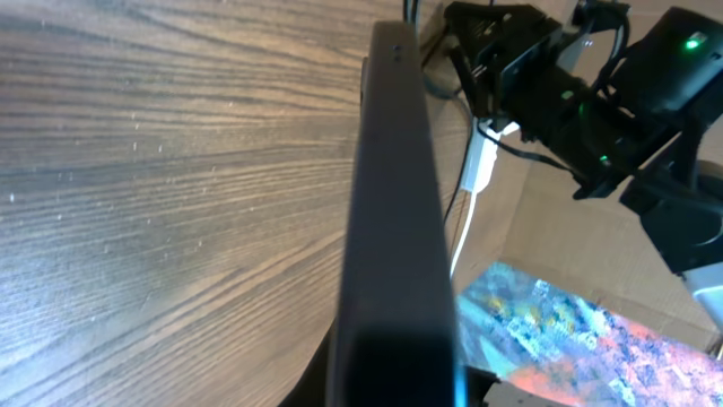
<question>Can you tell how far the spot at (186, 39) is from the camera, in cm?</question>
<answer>roughly 19.1 cm</answer>
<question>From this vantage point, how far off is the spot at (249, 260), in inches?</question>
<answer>roughly 11.0 in</answer>
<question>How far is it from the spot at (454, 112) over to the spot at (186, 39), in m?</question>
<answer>roughly 0.344 m</answer>
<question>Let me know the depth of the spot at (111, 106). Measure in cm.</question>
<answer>roughly 17.6 cm</answer>
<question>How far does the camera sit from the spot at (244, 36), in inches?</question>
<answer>roughly 8.5 in</answer>
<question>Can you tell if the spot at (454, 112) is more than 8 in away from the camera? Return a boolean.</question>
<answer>true</answer>
